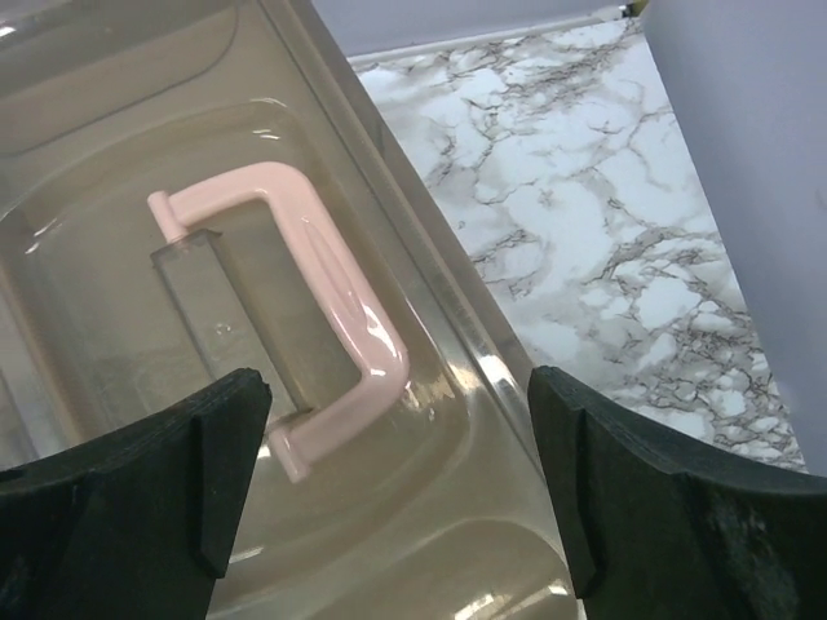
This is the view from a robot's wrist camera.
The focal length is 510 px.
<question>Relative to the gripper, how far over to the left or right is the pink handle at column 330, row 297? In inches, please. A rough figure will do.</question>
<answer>Roughly 1 inch left for the pink handle at column 330, row 297.</answer>
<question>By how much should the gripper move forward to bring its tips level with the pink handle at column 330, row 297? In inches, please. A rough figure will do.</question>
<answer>Roughly 2 inches.</answer>
